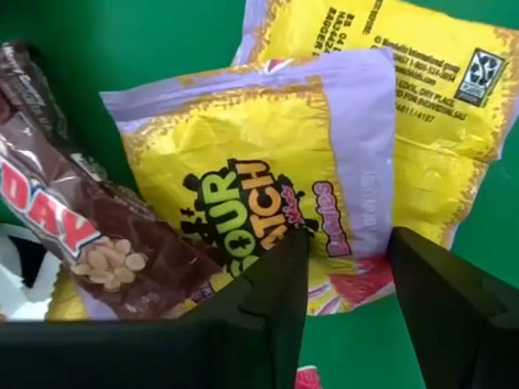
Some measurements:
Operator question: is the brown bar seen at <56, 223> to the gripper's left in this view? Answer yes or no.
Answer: yes
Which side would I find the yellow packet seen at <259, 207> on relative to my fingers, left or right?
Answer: left
